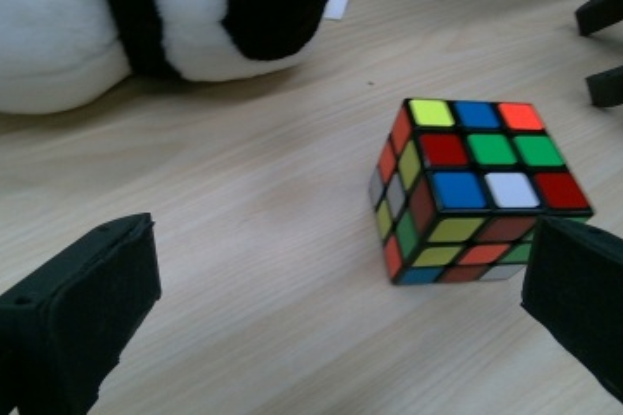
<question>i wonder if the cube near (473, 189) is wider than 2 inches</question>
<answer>yes</answer>
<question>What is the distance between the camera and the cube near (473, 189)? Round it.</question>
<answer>0.13 metres</answer>
